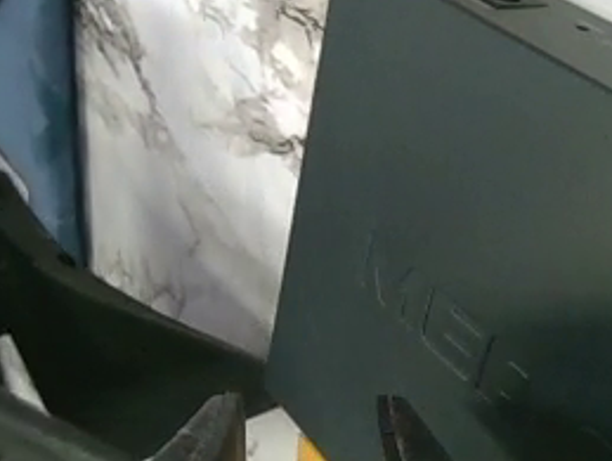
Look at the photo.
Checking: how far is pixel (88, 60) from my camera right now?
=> 33.8 cm
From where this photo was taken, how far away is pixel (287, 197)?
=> 23.8 cm
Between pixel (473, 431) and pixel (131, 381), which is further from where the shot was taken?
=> pixel (131, 381)
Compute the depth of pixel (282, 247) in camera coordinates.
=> 24.5 cm
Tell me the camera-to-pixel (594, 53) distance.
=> 12.9 cm
